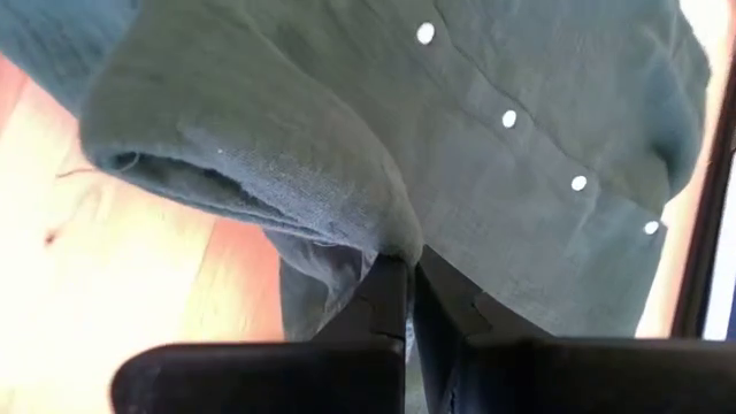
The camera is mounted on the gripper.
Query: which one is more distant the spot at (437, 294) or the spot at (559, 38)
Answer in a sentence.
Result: It's the spot at (559, 38).
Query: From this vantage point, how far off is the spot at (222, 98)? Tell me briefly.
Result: Depth: 8.6 cm.
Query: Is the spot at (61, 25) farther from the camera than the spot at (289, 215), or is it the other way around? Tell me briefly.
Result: The spot at (61, 25).
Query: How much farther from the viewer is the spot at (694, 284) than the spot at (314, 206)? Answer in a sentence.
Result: That's about 35.8 cm.
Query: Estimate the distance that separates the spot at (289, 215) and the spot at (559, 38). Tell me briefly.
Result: About 31.6 cm apart.
